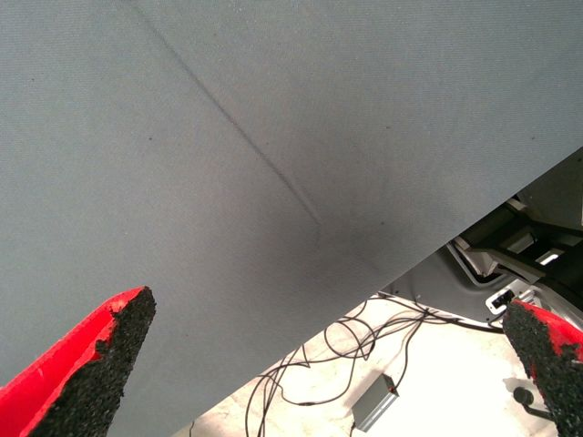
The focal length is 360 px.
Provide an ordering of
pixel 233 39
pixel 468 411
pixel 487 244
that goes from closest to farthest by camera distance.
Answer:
pixel 233 39
pixel 487 244
pixel 468 411

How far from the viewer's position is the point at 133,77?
0.651ft

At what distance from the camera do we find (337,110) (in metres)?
0.212

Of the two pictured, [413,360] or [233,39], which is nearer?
[233,39]

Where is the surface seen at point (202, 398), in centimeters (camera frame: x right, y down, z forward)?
(-7.4, 13.6, 27.2)

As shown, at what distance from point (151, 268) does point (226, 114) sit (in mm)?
113

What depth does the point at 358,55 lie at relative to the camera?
0.666ft

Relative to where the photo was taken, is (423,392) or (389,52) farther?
(423,392)

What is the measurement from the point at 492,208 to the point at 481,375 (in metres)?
1.489

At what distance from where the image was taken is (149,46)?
0.194m

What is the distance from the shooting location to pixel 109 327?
0.076 metres

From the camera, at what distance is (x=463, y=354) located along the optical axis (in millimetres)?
1394

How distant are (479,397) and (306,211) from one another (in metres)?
1.626

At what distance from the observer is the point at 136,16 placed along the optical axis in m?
0.189

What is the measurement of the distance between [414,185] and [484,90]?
0.069m

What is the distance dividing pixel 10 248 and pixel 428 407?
1.623m

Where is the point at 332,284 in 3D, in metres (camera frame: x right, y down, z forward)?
(0.024, 0.043, 0.248)

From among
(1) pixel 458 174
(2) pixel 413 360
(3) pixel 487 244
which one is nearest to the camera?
(1) pixel 458 174

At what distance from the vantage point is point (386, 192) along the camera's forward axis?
9.04 inches

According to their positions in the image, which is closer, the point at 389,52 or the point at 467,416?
the point at 389,52

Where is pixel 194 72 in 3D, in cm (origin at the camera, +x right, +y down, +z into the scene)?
(-5.9, -8.5, 20.0)

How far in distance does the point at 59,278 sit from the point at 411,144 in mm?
246

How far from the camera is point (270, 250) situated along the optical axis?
23.8cm
